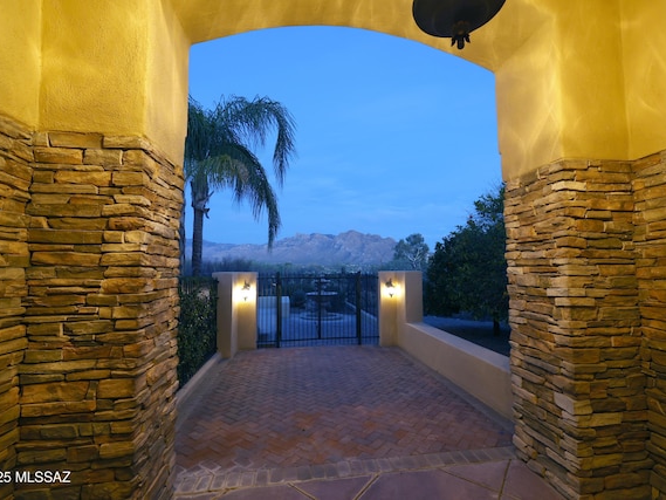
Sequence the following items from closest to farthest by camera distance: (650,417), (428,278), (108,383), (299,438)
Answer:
(108,383) < (650,417) < (299,438) < (428,278)

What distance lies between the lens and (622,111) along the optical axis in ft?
8.36

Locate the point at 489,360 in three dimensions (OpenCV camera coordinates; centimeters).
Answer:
(211, 148, 425)

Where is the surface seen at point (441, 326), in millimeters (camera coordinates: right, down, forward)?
(3038, 2118, 8839)

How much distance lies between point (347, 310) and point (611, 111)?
1119 centimetres

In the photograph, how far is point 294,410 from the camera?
4.21 metres

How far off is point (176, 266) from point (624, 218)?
11.7 ft

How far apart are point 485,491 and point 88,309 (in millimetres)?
3142

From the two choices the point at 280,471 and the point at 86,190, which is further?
the point at 280,471

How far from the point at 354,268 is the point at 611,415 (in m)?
16.7

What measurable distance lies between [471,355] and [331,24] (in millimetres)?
4447

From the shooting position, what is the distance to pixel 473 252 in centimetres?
700

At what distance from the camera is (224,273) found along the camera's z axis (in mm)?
7117

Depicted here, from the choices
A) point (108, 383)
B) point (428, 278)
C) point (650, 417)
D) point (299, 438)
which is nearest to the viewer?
point (108, 383)

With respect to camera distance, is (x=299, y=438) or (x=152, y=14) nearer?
(x=152, y=14)

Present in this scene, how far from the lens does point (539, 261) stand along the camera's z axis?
2645 mm

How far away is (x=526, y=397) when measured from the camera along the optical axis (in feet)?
9.19

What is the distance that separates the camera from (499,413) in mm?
3897

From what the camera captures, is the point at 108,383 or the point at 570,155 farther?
the point at 570,155

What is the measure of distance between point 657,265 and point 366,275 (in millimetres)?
6507

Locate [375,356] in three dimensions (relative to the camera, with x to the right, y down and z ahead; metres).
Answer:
(0.91, 2.26, 6.78)

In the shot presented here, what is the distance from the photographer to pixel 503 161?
316cm

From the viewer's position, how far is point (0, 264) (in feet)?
5.78
